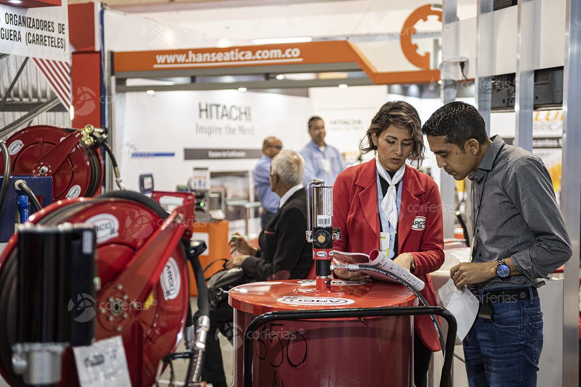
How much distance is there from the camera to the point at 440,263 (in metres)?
2.27

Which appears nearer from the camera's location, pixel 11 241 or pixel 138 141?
pixel 11 241

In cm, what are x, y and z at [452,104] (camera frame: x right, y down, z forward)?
(63, -35, 203)

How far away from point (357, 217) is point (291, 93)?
7942 mm

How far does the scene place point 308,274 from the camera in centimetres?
283

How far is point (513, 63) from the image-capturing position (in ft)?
10.5

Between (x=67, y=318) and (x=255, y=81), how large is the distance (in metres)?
4.95

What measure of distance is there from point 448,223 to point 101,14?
14.5ft

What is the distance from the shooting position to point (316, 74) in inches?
439

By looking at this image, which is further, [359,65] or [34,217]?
[359,65]

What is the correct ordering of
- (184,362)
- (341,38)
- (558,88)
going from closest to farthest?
(558,88)
(184,362)
(341,38)

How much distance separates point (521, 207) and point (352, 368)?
83 centimetres

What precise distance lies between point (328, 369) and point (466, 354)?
73 cm

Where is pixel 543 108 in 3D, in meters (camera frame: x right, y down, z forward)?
(1.51, -0.51, 3.12)

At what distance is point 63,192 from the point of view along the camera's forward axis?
8.75ft

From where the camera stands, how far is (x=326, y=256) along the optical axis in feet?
6.38

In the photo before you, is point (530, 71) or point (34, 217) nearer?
point (34, 217)

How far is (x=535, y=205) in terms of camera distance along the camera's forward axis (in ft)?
6.01

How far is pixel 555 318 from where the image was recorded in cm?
282

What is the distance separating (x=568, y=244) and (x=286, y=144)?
26.8 ft

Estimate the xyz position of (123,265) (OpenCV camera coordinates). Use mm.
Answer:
(-395, 171, 1235)

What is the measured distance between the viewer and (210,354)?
3285mm

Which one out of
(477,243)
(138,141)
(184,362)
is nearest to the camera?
(477,243)
